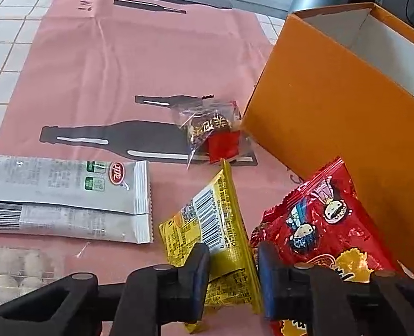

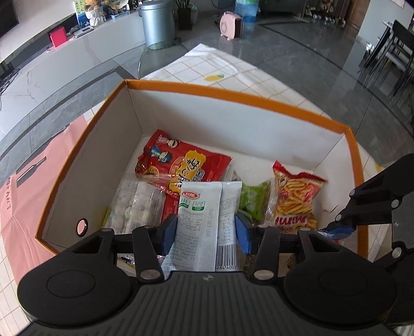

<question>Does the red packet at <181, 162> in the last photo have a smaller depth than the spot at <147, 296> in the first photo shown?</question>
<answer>No.</answer>
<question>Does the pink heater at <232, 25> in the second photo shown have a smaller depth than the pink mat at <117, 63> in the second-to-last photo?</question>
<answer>No.</answer>
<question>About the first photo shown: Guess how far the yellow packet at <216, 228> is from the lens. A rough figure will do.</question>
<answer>Approx. 15 centimeters.</answer>
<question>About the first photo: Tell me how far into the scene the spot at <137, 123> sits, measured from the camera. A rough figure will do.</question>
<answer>Approx. 30 centimeters.</answer>
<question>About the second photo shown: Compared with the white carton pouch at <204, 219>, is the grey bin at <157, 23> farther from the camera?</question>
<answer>Yes.</answer>
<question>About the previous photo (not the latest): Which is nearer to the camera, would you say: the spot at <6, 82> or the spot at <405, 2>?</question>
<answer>The spot at <6, 82>.</answer>
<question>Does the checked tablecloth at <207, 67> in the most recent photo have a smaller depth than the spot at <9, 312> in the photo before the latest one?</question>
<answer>No.</answer>
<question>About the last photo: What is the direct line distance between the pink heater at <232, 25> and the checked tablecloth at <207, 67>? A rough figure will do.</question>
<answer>Approx. 124 centimeters.</answer>
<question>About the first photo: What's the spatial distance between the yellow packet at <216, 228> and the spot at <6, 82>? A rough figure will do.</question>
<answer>Approx. 25 centimeters.</answer>
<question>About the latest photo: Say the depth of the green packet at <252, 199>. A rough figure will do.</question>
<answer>Approx. 21 centimeters.</answer>
